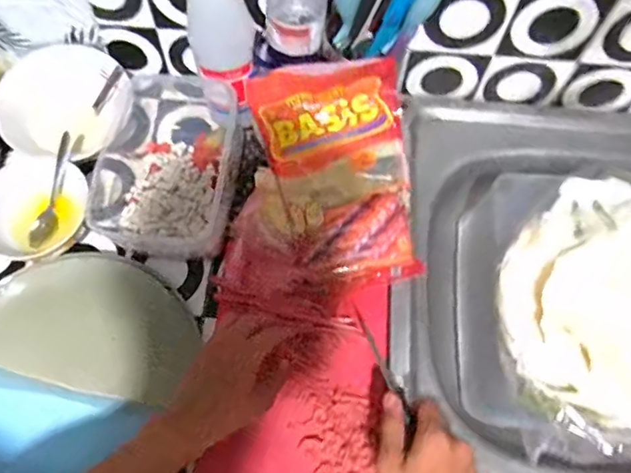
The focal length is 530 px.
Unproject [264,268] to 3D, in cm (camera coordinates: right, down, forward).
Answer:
(-5.4, 3.5, 57.0)

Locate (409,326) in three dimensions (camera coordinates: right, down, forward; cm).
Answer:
(10.1, 9.7, 57.0)

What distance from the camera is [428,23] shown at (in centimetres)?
58.2

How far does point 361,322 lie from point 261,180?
0.189m

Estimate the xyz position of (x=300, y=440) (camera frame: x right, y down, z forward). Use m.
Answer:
(-0.015, 0.203, 0.528)

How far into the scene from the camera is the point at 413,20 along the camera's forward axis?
0.486 m

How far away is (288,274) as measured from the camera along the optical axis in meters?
0.564

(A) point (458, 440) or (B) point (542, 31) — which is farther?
(B) point (542, 31)

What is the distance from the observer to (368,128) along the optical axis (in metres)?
0.541

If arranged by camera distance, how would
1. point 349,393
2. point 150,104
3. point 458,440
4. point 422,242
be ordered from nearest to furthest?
point 458,440, point 349,393, point 422,242, point 150,104

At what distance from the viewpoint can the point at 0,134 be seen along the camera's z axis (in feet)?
2.033

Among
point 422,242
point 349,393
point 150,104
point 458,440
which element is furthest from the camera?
point 150,104

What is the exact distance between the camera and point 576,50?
59.9cm

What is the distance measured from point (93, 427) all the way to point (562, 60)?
65.3cm

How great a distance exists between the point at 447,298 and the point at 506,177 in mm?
172

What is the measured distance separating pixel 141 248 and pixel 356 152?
25.6cm

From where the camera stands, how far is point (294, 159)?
54.0cm

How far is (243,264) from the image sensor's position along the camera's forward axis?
0.573 m

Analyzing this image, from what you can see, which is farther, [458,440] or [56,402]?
[56,402]

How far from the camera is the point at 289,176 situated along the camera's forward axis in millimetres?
544

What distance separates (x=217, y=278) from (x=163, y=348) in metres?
0.093

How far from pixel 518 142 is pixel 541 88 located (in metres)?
0.069

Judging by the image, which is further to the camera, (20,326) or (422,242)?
(422,242)
